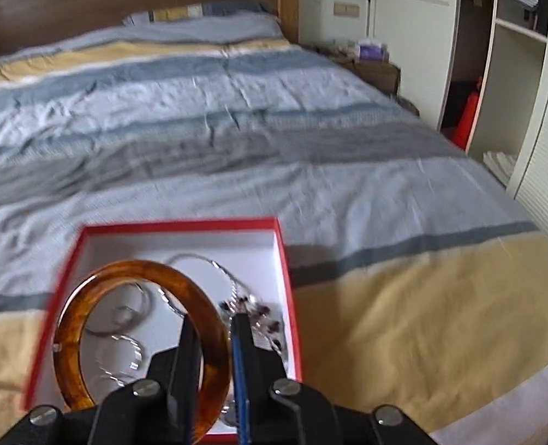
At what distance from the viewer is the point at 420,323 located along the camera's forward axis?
10.93 inches

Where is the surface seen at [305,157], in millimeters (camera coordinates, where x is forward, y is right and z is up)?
(498, 49, 97)

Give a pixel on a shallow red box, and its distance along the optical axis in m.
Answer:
[279,262], 0.309 m

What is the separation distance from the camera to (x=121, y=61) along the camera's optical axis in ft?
3.516

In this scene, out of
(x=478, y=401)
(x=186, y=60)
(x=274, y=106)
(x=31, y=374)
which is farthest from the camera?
(x=186, y=60)

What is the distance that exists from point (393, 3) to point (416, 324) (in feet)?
6.079

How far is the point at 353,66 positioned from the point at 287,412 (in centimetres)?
176.8

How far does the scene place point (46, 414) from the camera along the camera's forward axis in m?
0.052

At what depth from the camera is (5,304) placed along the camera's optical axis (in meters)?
0.256

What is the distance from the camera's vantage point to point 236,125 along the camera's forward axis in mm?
596

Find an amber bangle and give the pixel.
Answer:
(73, 310)

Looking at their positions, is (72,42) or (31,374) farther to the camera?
(72,42)

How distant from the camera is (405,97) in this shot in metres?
1.624

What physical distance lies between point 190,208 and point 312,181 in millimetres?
166

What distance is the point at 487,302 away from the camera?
0.296 meters

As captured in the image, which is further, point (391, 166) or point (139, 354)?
point (391, 166)

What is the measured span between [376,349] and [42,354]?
0.902ft

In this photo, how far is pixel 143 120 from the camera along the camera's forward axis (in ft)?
2.044

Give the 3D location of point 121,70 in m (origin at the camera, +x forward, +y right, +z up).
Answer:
(0.979, -0.499, 0.534)
